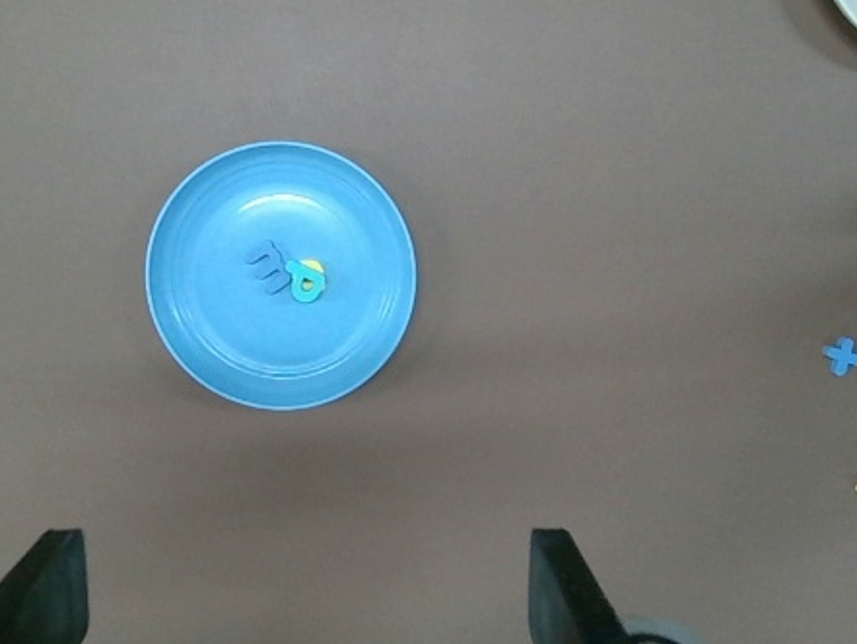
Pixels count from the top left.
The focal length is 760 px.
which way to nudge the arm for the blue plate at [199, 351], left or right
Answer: Left.
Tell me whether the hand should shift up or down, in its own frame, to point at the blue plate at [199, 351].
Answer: Down.
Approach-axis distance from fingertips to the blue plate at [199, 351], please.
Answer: 0.395 metres.
